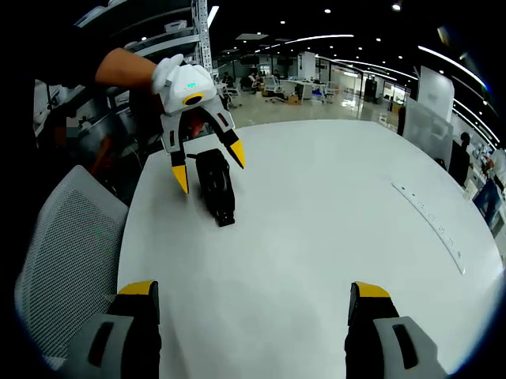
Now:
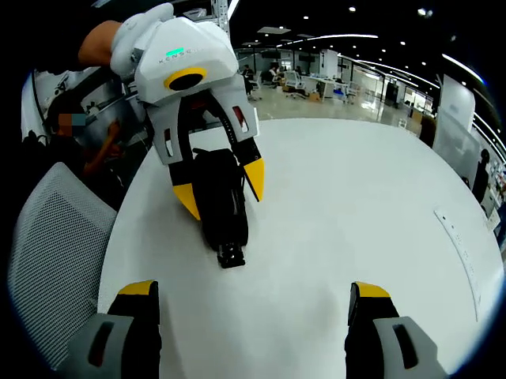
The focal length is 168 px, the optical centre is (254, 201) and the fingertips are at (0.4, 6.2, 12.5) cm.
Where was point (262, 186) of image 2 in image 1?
[243, 161]
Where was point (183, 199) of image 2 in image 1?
[180, 178]
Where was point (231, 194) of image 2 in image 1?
[222, 173]
